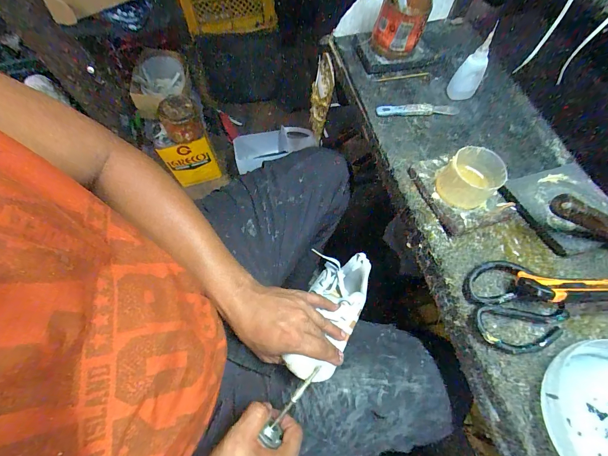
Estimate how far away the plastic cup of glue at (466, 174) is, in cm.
38.0
